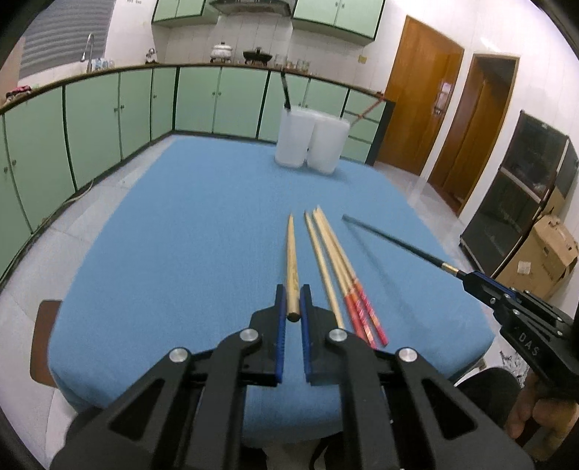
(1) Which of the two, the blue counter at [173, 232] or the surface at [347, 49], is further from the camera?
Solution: surface at [347, 49]
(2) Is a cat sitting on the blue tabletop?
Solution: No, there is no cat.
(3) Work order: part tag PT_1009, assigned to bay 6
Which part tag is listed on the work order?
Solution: PT_1009
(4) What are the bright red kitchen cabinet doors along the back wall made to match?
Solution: The cabinet doors along the back wall are not bright red; they are pale green.
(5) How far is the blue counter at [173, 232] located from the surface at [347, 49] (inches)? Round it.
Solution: 107
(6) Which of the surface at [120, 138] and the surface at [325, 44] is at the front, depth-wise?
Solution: surface at [120, 138]
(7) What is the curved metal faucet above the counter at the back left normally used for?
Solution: It is used to run water into a sink.
